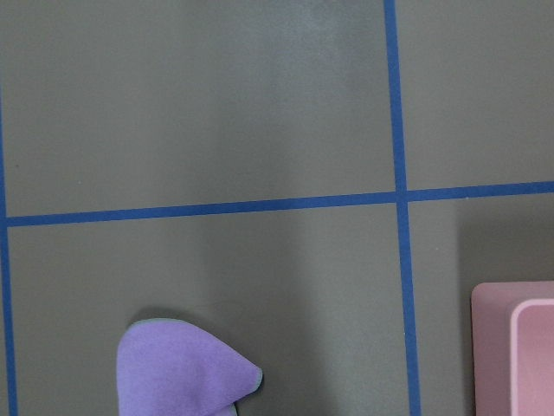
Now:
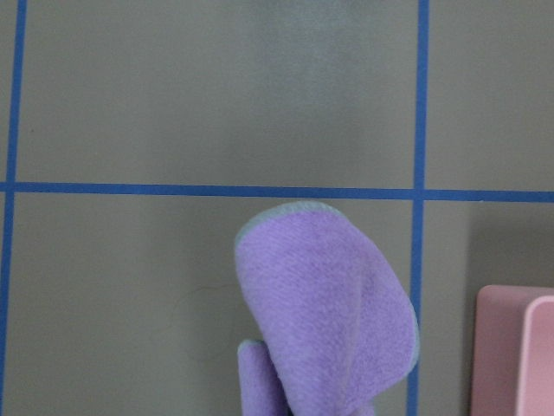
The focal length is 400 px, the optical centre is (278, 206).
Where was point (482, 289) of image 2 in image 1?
[475, 287]
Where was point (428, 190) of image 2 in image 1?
[410, 191]
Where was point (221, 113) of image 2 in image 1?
[197, 133]
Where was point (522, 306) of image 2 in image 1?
[508, 312]
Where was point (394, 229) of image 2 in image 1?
[380, 233]
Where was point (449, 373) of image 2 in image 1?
[449, 376]
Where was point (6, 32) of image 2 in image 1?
out of view
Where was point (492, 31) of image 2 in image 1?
[465, 21]
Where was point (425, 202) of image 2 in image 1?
[409, 204]
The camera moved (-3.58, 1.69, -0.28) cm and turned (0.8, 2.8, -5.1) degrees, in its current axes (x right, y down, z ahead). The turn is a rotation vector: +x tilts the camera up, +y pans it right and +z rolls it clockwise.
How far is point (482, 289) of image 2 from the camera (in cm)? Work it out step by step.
Match in image 1: (475, 287)
Lens distortion: small
Corrected for the turn = (475, 287) rotated by (-0.8, -2.8, 5.1) degrees = (444, 307)
Disparity in x = 444 - 482 = -38 px
Pixels from centre = 444 - 278 = 166 px
Depth = (focal length * move right - pixels from centre * move ahead) / disparity = (400 * (-3.58) - 166 * (-0.28)) / (-38) = (-1432 - (-46.48)) / (-38) = -1385.52 / (-38) = 36.5 cm
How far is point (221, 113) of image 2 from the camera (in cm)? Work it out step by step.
Match in image 1: (197, 133)
Lens distortion: small
Corrected for the turn = (197, 133) rotated by (-0.8, -2.8, 5.1) degrees = (183, 130)
Disparity in x = 183 - 221 = -38 px
Pixels from centre = 183 - 278 = -95 px
Depth = (focal length * move right - pixels from centre * move ahead) / disparity = (400 * (-3.58) - (-95) * (-0.28)) / (-38) = (-1432 - 26.6) / (-38) = -1458.6 / (-38) = 38.4 cm
